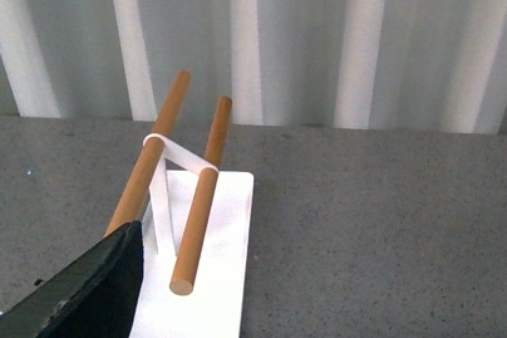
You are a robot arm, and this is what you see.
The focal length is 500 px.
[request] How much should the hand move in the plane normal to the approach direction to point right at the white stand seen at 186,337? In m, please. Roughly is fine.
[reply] Move the gripper 0.10 meters left and 0.27 meters down.
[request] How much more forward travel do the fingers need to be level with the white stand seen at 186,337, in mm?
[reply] The white stand seen at 186,337 is 188 millimeters ahead.
